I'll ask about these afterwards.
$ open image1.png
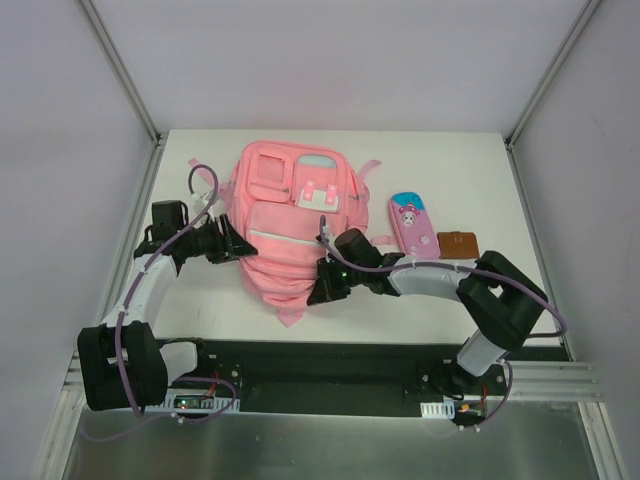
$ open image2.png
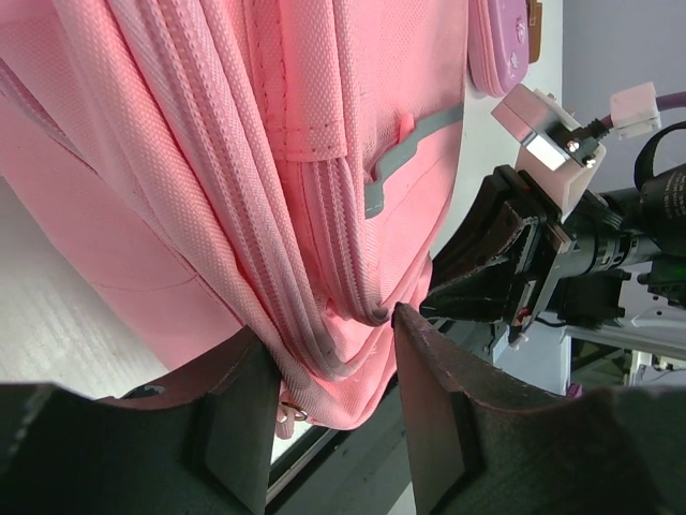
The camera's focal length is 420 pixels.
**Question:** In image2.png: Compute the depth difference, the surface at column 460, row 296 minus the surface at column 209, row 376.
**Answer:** 0.221 metres

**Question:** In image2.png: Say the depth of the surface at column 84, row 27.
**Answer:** 0.071 metres

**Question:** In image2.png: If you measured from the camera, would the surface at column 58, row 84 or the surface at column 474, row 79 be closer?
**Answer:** The surface at column 58, row 84

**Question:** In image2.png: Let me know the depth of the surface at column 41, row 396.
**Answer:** 0.035 metres

